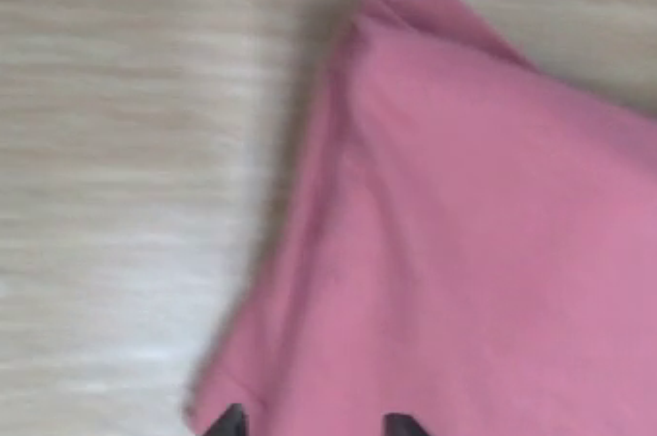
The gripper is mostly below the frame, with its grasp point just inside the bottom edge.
Which side would I find the salmon-red soft cloth t-shirt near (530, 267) on relative to my fingers, left or right?

right

What's the along-axis gap between the gripper tips and the salmon-red soft cloth t-shirt, in mm? A rough figure will do. Just the number.

127

